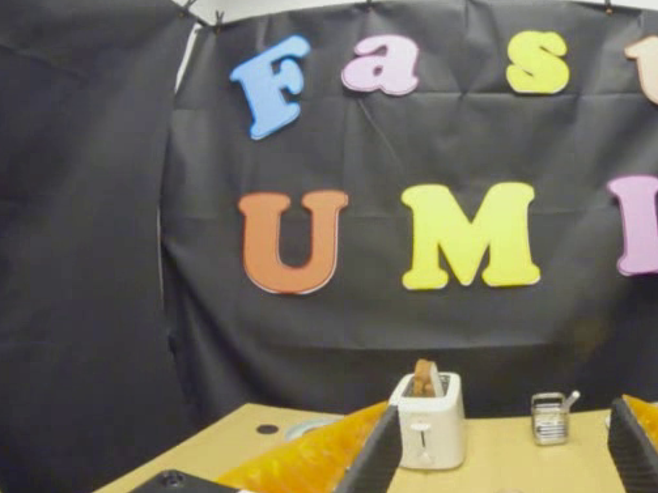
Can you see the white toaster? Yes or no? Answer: yes
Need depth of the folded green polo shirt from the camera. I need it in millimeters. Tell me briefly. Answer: I don't see the folded green polo shirt anywhere in the frame.
